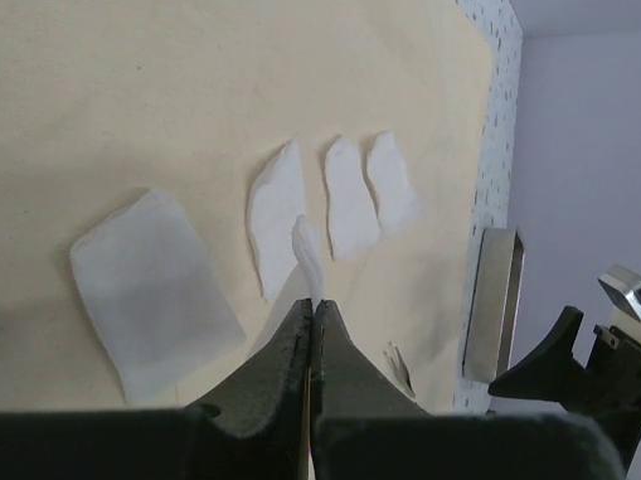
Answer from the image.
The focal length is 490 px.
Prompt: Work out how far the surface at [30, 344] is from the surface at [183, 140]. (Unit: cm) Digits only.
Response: 8.5

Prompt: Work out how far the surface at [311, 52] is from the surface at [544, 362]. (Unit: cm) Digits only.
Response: 39.4

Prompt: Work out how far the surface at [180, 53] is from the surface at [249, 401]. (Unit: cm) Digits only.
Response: 14.3

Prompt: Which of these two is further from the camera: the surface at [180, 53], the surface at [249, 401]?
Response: surface at [180, 53]

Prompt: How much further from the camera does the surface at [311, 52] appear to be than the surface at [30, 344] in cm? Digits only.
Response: 10.7

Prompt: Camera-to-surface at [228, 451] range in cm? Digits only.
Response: 4.3

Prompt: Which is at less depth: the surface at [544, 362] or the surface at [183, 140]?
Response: surface at [183, 140]

